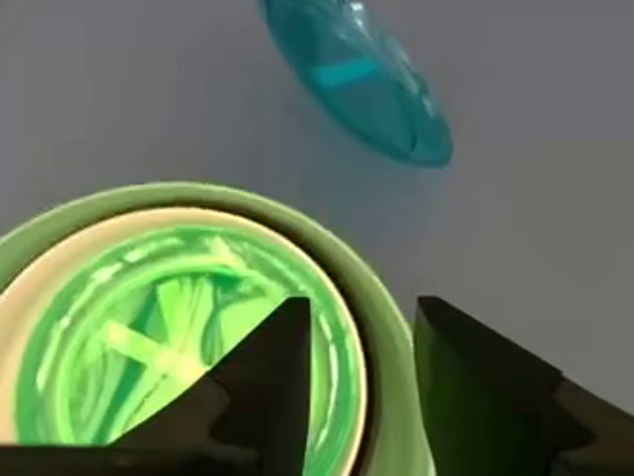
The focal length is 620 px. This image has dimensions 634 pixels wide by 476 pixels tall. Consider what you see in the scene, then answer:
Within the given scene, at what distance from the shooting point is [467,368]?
0.080 metres

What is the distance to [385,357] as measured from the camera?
11.65 inches

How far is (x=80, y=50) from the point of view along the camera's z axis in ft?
1.398

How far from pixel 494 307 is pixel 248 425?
1.019 feet

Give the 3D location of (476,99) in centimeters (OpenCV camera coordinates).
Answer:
(11.0, -9.5, 42.3)

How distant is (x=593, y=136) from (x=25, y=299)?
361 millimetres

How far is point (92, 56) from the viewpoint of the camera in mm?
424

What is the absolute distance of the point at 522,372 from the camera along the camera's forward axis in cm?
7.8

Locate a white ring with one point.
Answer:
[2,341]

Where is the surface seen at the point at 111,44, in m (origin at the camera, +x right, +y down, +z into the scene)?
(-0.147, -0.138, 0.429)

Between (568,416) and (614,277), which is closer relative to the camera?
(568,416)

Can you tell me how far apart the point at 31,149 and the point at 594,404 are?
38.9 centimetres

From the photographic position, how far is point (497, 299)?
35.6 cm

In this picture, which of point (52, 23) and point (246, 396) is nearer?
point (246, 396)

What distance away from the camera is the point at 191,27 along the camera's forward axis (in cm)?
44.1

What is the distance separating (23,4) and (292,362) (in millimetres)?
464

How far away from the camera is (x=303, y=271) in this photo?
319 millimetres

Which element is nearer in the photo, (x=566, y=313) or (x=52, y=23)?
(x=566, y=313)

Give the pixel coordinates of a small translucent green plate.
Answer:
(164, 341)
